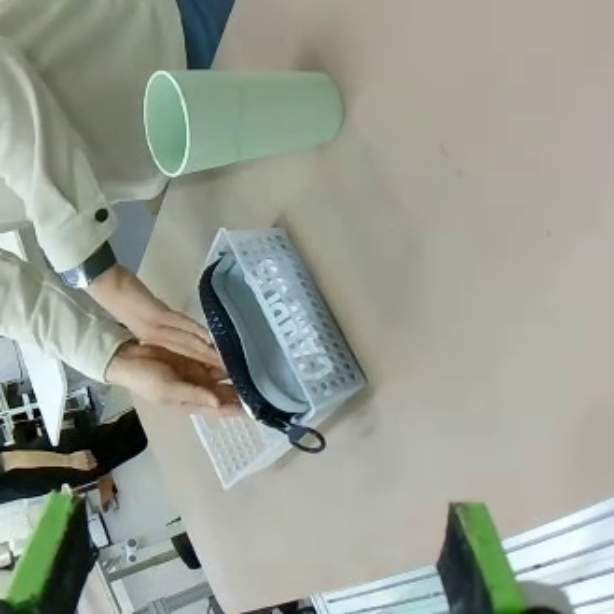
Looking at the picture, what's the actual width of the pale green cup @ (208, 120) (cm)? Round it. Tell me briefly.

From the image, the width of the pale green cup @ (208, 120) is estimated at 7 centimetres.

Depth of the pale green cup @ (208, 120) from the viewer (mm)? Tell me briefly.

The z-distance from the camera to the pale green cup @ (208, 120) is 470 millimetres.

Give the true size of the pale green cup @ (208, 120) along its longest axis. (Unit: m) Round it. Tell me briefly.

The span of the pale green cup @ (208, 120) along its longest direction is 0.16 metres.

